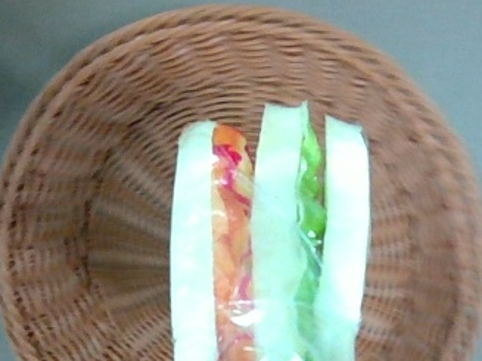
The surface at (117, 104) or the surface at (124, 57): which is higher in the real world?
the surface at (124, 57)

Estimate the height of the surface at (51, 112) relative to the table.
5.4 cm

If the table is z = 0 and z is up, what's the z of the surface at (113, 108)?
2.7 cm

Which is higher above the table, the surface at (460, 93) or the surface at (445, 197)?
the surface at (445, 197)

